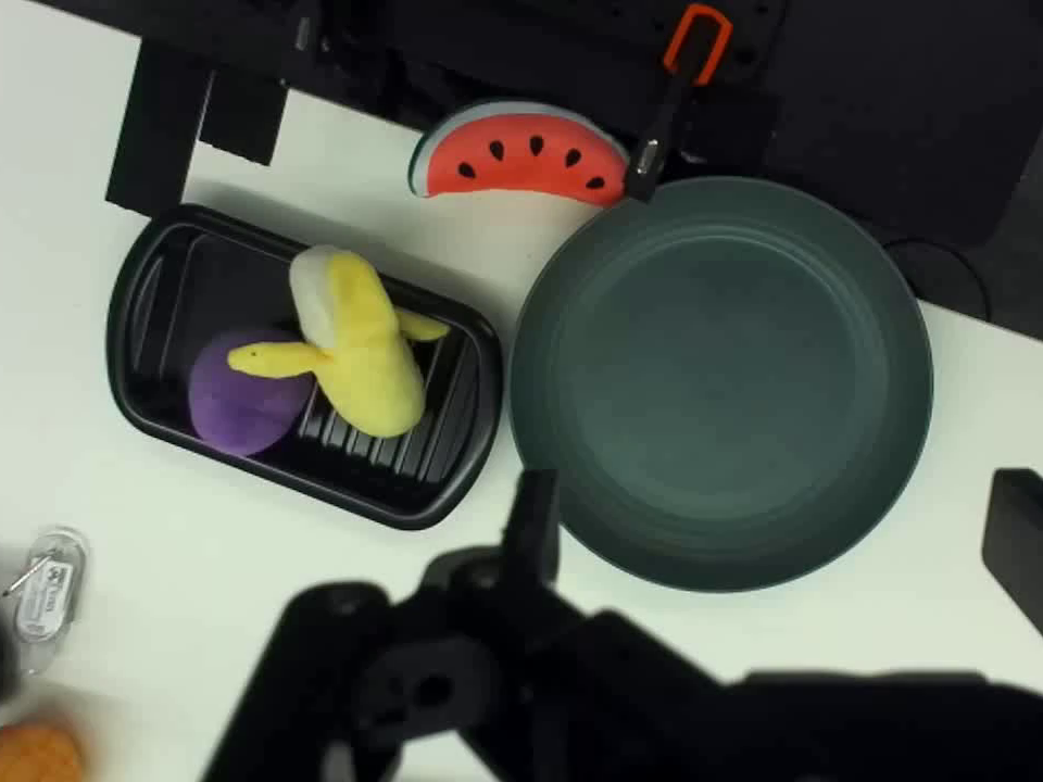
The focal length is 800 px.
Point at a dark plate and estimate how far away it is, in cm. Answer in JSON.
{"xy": [720, 380], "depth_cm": 50.1}
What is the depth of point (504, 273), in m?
0.51
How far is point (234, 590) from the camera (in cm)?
56.4
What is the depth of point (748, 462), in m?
0.51
